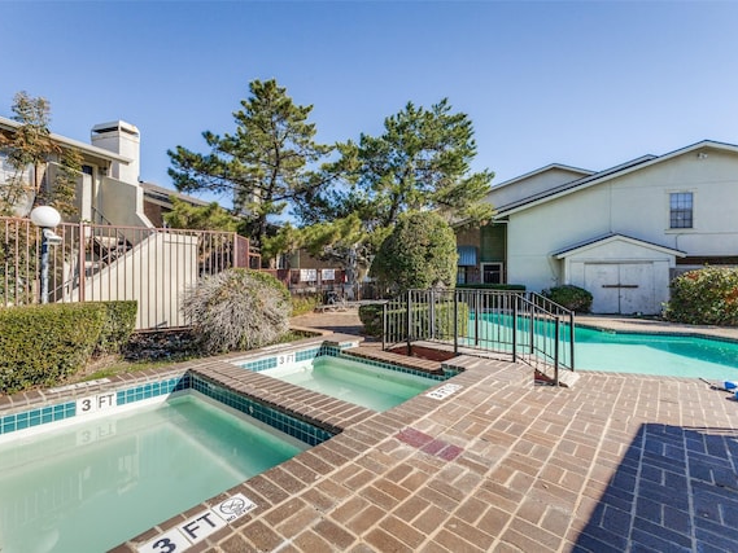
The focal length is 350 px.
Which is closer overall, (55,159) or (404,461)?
(404,461)

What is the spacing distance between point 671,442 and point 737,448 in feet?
1.83

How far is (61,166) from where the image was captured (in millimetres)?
11851

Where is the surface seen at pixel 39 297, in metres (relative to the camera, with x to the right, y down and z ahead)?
(-6.29, 0.39, 6.33)

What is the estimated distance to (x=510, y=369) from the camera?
5348 mm

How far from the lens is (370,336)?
29.4 feet

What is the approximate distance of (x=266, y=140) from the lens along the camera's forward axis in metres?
14.4

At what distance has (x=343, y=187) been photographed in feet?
55.2

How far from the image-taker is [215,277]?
722 centimetres

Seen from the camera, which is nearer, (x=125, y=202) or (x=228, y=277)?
(x=228, y=277)

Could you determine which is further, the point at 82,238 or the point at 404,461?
the point at 82,238

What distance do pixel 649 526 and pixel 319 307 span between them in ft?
42.1

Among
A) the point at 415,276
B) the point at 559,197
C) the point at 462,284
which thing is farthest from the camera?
the point at 462,284

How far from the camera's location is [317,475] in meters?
2.52

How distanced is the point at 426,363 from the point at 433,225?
3670mm

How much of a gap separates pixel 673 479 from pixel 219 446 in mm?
4331

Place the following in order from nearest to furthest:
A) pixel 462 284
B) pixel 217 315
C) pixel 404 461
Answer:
1. pixel 404 461
2. pixel 217 315
3. pixel 462 284

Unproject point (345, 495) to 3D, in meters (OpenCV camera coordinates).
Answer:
(-0.16, 1.47, 2.31)

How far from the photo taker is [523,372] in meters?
5.25

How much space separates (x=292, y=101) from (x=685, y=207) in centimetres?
1802

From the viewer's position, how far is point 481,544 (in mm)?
1945

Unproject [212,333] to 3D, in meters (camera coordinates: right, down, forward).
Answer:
(-3.03, 1.09, 6.52)

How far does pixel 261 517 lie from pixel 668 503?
106 inches
